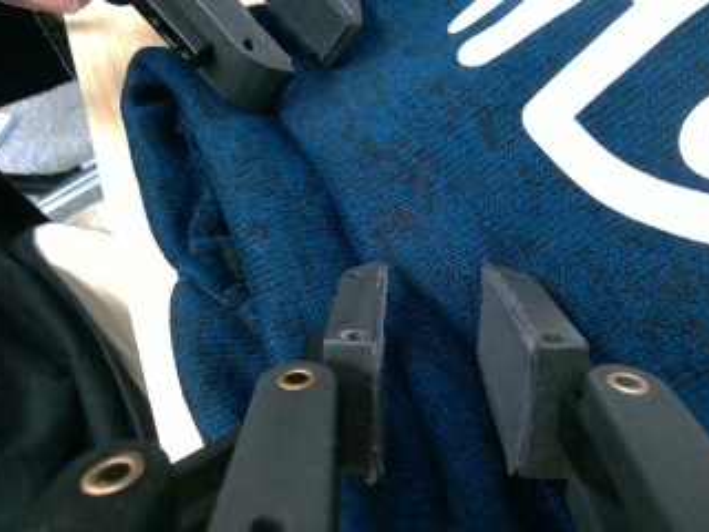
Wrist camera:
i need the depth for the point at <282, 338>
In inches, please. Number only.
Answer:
4.0
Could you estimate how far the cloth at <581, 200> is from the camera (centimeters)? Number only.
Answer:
9.8
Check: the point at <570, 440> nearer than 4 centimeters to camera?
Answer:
no
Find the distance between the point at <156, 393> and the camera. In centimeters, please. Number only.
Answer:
15.9
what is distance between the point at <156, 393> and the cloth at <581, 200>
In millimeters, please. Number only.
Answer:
138
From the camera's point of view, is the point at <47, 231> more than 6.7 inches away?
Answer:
yes
